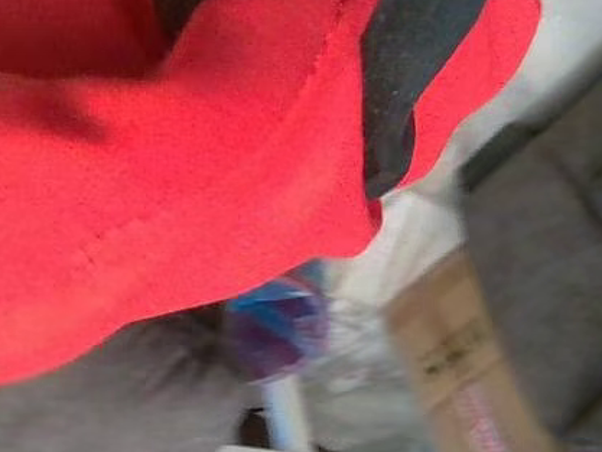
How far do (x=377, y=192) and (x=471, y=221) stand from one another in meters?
0.887

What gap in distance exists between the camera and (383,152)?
7.3 centimetres

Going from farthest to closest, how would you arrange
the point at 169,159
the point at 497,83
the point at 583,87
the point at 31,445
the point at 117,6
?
the point at 583,87
the point at 31,445
the point at 497,83
the point at 117,6
the point at 169,159

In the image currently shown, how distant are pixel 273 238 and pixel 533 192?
0.877 m

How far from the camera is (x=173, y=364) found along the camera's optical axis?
0.393 metres

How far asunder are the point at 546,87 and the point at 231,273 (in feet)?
3.233

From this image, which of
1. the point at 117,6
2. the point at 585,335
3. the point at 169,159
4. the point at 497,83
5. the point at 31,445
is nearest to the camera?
the point at 169,159

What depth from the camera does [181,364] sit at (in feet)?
1.301

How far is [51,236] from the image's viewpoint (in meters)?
0.055

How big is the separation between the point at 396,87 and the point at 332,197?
1.6 cm

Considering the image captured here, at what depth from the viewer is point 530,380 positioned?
2.736ft

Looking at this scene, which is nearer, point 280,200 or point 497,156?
point 280,200

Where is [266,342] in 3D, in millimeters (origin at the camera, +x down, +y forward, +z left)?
(185, 915, 56)

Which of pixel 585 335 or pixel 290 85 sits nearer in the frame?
pixel 290 85

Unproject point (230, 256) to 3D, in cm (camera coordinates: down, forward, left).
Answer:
(0.4, 6.8, 0.8)

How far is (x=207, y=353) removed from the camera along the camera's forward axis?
41.7cm

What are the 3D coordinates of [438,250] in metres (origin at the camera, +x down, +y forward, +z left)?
(0.048, 1.184, -0.273)

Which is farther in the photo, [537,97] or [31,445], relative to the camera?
[537,97]

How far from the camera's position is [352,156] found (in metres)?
0.068

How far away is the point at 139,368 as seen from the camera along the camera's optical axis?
379 millimetres

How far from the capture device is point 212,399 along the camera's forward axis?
40.8 cm

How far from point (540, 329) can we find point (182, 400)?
0.605m

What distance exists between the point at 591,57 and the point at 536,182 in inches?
9.10
